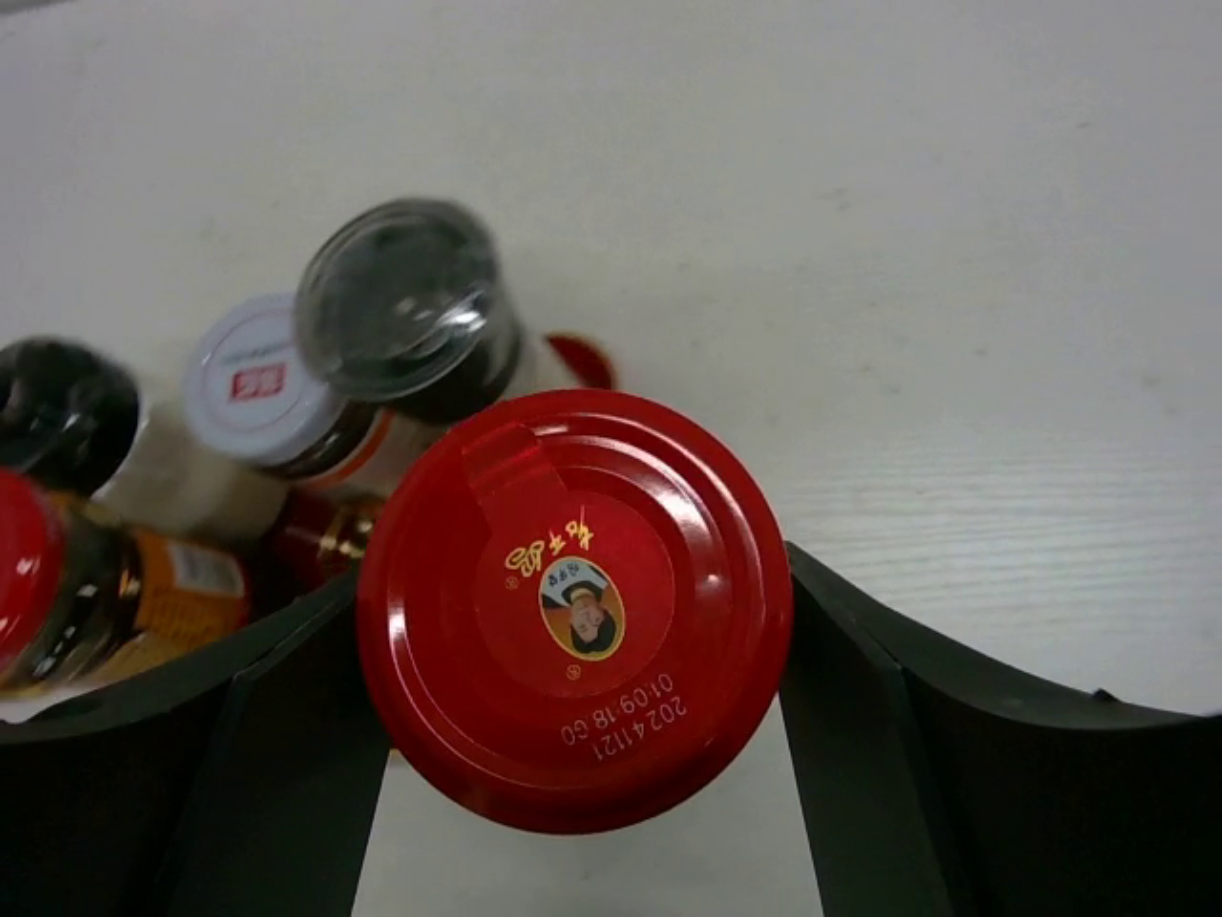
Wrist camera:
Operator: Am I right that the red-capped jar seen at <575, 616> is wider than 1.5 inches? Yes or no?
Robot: yes
